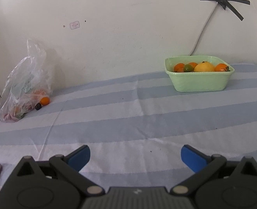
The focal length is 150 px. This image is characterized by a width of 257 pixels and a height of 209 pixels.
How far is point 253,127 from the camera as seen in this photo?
18.2 cm

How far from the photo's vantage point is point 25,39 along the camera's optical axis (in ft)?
1.34

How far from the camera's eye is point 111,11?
0.38 metres

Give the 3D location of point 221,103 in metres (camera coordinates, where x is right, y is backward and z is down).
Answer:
(0.193, -0.258, -0.004)

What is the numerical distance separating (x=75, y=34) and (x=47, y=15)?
0.455 feet

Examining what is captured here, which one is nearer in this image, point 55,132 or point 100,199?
point 100,199

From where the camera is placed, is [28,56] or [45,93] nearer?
[28,56]

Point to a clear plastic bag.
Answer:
(25, 87)

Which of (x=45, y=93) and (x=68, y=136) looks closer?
(x=68, y=136)

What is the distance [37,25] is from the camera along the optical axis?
38.6 cm

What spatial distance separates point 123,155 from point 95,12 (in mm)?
415

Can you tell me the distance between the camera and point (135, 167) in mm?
188

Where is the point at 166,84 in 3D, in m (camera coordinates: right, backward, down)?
(0.099, -0.374, -0.053)

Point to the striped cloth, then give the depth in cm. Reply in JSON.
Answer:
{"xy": [133, 115], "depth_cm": 28.7}

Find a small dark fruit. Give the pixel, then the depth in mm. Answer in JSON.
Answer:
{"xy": [38, 106], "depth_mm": 413}

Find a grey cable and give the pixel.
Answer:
[200, 34]

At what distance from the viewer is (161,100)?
31.1 cm

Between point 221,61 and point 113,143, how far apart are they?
36.5 cm

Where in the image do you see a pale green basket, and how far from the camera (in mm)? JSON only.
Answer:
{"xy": [200, 81], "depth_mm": 291}

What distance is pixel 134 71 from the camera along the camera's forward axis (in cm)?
49.1

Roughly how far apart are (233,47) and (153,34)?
0.31 meters

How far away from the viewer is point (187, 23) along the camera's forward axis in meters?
0.39
